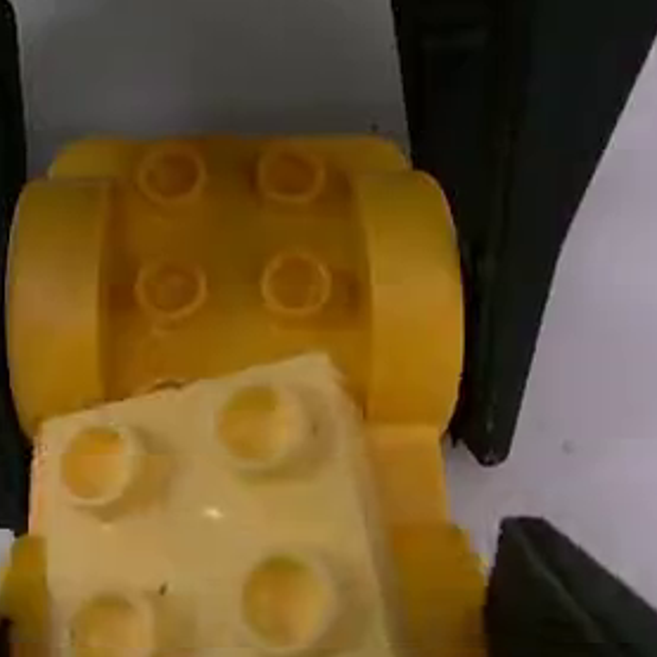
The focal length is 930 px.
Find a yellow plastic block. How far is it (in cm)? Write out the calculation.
Position in the image: (171, 262)
Endpoints: (8, 285), (458, 285)
Apparent span = 458 - 8 = 450 px
Physical span ≈ 4.9 cm
Distance from the camera = focal length × physical span / apparent span = 930 × 4.9 / 450 = 10.1 cm
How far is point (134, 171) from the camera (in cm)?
11.1
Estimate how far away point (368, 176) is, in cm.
11.0
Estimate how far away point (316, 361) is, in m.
0.100
